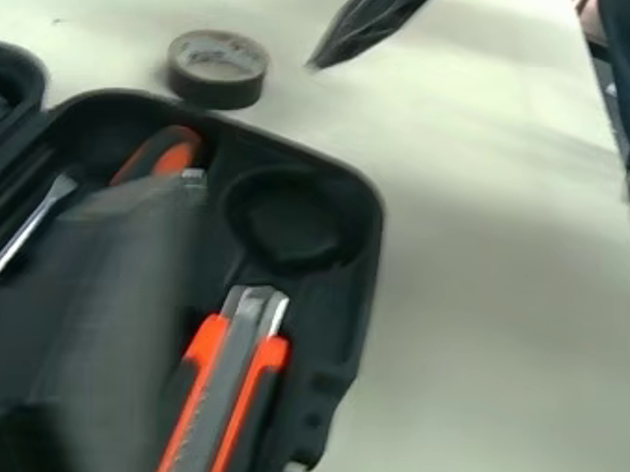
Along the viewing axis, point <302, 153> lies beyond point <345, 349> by 2.6 inches.
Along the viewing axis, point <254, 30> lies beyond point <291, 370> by 6.8 inches.
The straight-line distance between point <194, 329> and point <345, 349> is 1.9 inches.
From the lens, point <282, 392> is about 9.0 inches away.
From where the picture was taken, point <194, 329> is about 9.6 inches away.
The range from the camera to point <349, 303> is 10.1 inches.
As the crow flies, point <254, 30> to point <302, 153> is 5.2 inches.
